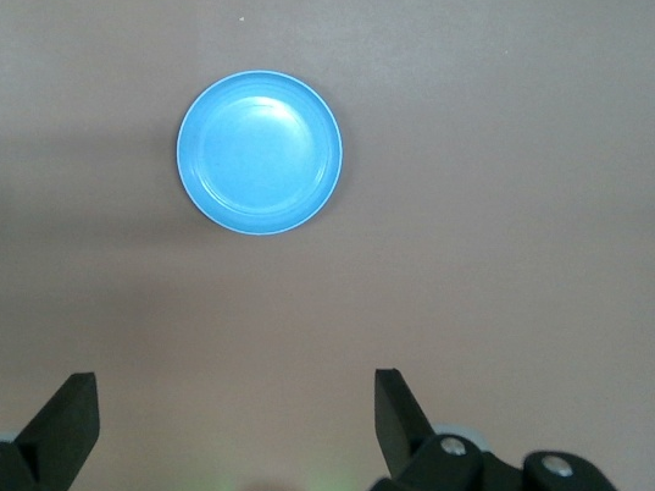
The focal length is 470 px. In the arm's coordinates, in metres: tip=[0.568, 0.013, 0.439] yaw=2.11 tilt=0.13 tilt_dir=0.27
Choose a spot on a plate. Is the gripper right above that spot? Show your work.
Plate: at (260, 152)
Spot straight below the gripper: (266, 172)
Error right in the image ≈ -0.007 m
Error up in the image ≈ 0.025 m
Image right, in the arm's axes = (cos(yaw), sin(yaw)) = (cos(2.11), sin(2.11)) = (-0.513, 0.858)
Image up, in the arm's axes = (-sin(yaw), cos(yaw)) = (-0.858, -0.513)
Move = error right × image right + error up × image up = -0.007 × (-0.513, 0.858) + 0.025 × (-0.858, -0.513) = (-0.018, -0.019) m
Target = tip + move = (0.568, 0.013) + (-0.018, -0.019) = (0.550, -0.006) m
Length of the move = √((-0.018)² + (-0.019)²) = 0.026 m
Lined up (within 0.02 m)? 0.026 ≥ 0.02, so no
